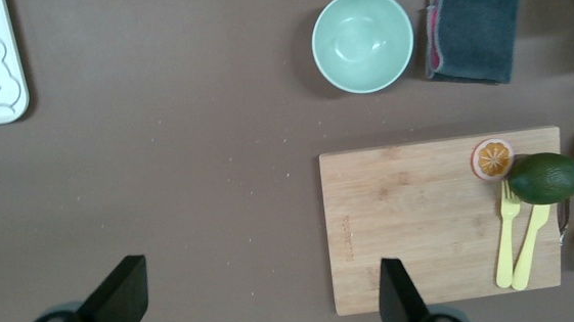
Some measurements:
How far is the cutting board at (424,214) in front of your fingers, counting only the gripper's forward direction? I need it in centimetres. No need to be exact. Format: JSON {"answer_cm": 37}
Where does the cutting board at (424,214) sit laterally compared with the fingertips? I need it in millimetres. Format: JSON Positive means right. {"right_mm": 194}
